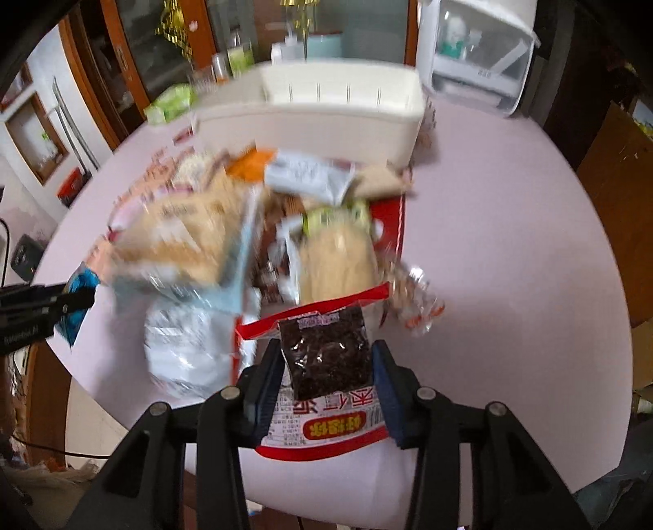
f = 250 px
Prompt: Tell me how far into the scene point column 134, row 255 sits, measured from the camera. (Unit: inches)
Response: 5.8 inches

Prompt: Which is further into the scene, point column 323, row 220 or point column 250, row 248?
Response: point column 323, row 220

Prompt: Looking at this photo, what's the depth of point column 370, row 481? (Unit: inches)
Response: 5.4 inches

